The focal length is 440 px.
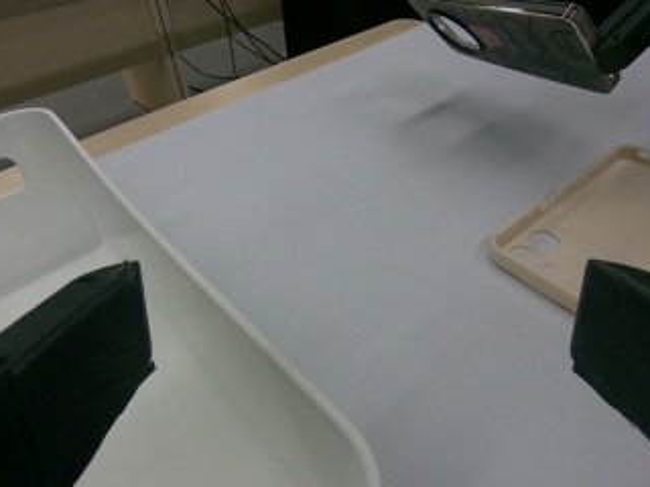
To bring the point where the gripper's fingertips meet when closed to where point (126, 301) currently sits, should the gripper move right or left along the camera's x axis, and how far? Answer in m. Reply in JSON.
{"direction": "left", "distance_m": 0.046}

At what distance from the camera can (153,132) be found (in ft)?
1.541

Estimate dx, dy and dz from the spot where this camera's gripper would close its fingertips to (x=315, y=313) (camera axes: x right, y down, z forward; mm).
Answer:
(-15, 31, 128)

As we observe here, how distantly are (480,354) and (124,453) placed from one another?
0.170 m

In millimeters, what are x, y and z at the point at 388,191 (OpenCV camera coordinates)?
(47, -38, 325)

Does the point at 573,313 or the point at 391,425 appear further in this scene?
the point at 573,313

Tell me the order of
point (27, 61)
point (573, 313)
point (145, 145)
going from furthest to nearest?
point (27, 61), point (145, 145), point (573, 313)

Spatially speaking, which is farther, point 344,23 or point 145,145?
point 344,23

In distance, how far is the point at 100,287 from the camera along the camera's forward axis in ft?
0.254

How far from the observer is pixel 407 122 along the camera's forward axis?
40.2cm

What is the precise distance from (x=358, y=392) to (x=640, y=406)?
0.140 m

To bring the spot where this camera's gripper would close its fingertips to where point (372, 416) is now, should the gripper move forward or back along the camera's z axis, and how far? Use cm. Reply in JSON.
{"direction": "forward", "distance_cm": 8.2}

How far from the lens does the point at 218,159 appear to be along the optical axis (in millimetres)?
375

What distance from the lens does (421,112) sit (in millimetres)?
417

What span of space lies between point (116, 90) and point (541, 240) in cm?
248.3

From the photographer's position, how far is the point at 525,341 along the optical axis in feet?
0.722

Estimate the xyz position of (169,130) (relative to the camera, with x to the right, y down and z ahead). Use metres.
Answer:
(-0.149, -0.108, 0.421)

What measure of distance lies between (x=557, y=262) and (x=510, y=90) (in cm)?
24.9

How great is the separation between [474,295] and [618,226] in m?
0.115

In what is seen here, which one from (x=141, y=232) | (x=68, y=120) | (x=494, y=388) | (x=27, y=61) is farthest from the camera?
(x=68, y=120)

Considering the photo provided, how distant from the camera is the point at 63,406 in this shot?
0.213 ft

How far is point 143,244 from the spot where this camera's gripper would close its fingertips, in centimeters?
11.2

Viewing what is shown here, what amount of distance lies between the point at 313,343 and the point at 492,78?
0.375m

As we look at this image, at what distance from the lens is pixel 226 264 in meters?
0.275

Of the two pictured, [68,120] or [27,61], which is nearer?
[27,61]

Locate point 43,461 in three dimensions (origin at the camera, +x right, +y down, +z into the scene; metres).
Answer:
(-0.039, 0.030, 0.060)

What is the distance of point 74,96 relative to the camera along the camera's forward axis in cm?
227.1
